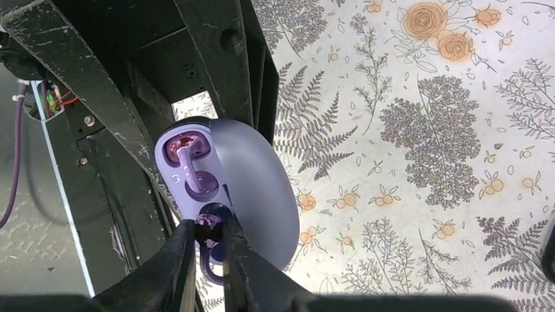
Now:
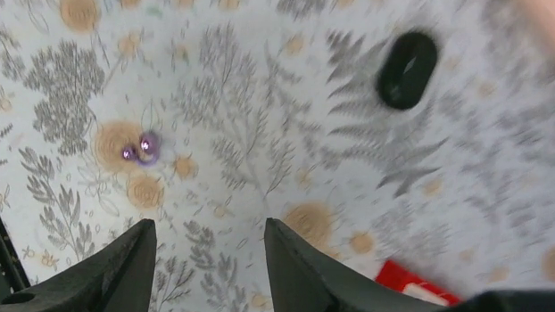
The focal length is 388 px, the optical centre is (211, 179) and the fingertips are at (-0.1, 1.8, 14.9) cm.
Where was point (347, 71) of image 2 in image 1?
[505, 251]
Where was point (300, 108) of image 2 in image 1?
[459, 283]
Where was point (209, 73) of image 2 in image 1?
[371, 255]
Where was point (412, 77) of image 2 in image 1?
out of view
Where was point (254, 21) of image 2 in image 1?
[407, 213]
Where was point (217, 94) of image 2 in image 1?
[380, 272]
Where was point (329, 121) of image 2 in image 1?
[493, 295]
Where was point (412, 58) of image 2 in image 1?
out of view
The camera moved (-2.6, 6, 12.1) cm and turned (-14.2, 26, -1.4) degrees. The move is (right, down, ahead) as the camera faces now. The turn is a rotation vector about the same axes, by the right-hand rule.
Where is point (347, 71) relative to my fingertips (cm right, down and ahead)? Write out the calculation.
In image 1: (505, 251)
Lens distortion: small
With the camera's turn undone = (505, 251) rotated by (14.2, -26, 1.4) degrees = (285, 152)
Parallax in y = 152 - 71 = 81 px
Pixels from centre = 152 - 179 = -27 px
Depth = (focal length * move down - pixels from centre * move ahead) / parallax = (388 * 6 - (-27) * 12.1) / 81 = (2328 - (-326.7)) / 81 = 2654.7 / 81 = 32.8 cm
Right of the camera = (x - centre x) * depth / focal length = (347 - 211) * 32.8 / 388 = 11.5 cm
Down from the camera = (y - centre y) * depth / focal length = (71 - 179) * 32.8 / 388 = -9.1 cm
From the fingertips = (right, down, depth) - fingertips = (11.5, -9.1, 32.8) - (-0.1, 1.8, 14.9) = (11.6, -10.9, 17.9) cm
Between the fingers? no
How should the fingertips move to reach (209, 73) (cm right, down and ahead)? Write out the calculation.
In image 1: (371, 255)
Lens distortion: small
With the camera's turn undone = (371, 255) rotated by (14.2, -26, 1.4) degrees = (184, 156)
Parallax in y = 156 - 73 = 83 px
Pixels from centre = 156 - 179 = -23 px
Depth = (focal length * move down - pixels from centre * move ahead) / parallax = (388 * 6 - (-23) * 12.1) / 83 = (2328 - (-278.3)) / 83 = 2606.3 / 83 = 31.4 cm
Right of the camera = (x - centre x) * depth / focal length = (209 - 211) * 31.4 / 388 = -0.2 cm
Down from the camera = (y - centre y) * depth / focal length = (73 - 179) * 31.4 / 388 = -8.6 cm
From the fingertips = (right, down, depth) - fingertips = (-0.2, -8.6, 31.4) - (-0.1, 1.8, 14.9) = (-0.1, -10.4, 16.5) cm
Between the fingers? no
